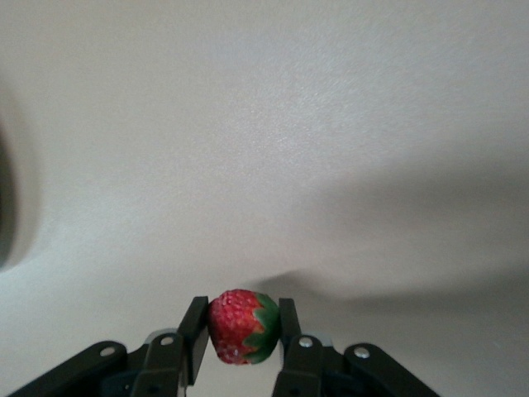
**Test: the strawberry width greater than 0.48 inches? Write 1 for yes and 0 for no.**
1

**Depth of the strawberry from the viewer? Round it. Write numbers in words.**
five inches

